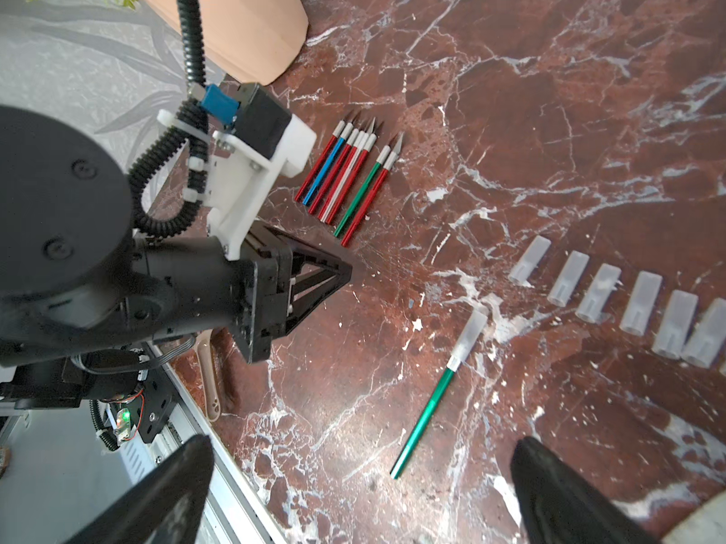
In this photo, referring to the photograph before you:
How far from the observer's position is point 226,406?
14.12 inches

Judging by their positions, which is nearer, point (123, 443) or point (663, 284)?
point (663, 284)

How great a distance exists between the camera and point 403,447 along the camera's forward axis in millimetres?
251

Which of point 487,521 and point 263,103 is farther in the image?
point 487,521

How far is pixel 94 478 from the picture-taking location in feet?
1.409

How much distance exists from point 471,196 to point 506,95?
0.348ft

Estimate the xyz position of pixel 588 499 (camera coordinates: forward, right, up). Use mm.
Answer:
(68, 49, -47)

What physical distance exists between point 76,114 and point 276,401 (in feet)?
1.959

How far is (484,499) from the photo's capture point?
0.721 feet

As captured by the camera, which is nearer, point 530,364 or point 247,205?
point 247,205

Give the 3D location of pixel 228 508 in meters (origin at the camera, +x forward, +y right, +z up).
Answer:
(0.315, -0.140, -0.230)

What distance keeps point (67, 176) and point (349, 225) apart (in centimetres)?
26.7

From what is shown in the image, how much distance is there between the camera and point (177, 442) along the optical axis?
38.0 centimetres

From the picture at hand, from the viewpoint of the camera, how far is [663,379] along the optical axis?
0.197 metres

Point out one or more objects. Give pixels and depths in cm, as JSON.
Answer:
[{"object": "uncapped knives", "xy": [348, 173], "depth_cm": 36.8}, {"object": "red-brown marble table", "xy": [594, 117], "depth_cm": 26.3}, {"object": "translucent protective cap", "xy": [474, 329], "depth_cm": 24.9}]

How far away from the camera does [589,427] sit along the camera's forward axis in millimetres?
206

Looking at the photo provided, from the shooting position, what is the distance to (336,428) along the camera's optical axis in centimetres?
28.7

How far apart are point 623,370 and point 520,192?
0.147 metres
